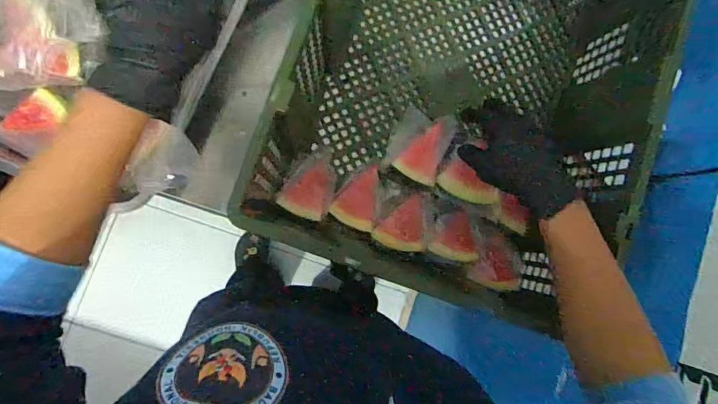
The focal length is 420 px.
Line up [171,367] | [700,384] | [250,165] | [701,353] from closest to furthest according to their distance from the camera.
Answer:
[171,367] → [250,165] → [700,384] → [701,353]

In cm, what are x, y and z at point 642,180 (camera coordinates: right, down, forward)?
(28.7, -2.1, 42.8)

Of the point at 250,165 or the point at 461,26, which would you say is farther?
the point at 461,26

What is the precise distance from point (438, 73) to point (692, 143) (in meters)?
0.343

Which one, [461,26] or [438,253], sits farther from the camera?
[461,26]

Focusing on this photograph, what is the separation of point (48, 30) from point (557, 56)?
0.635 meters

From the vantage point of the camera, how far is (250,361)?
0.243m

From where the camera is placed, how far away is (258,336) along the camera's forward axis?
0.857 feet

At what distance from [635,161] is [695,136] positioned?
0.194 metres

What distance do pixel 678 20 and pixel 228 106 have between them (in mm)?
535

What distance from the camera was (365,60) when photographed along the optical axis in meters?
0.571

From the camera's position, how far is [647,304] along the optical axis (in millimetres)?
482

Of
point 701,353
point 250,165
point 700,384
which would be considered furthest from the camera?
point 701,353

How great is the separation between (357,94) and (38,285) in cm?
40.3

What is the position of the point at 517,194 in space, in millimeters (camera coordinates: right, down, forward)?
(205, -10, 546)

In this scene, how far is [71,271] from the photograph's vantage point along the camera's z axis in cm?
31.5

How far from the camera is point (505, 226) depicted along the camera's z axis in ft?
1.774

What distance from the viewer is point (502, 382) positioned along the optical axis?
388mm

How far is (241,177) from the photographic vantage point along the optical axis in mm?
378

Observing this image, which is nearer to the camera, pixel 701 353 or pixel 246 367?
pixel 246 367

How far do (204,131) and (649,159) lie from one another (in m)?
0.515

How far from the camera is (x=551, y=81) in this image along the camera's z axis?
0.603m

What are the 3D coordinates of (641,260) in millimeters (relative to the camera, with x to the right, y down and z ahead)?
(314, 65, 471)
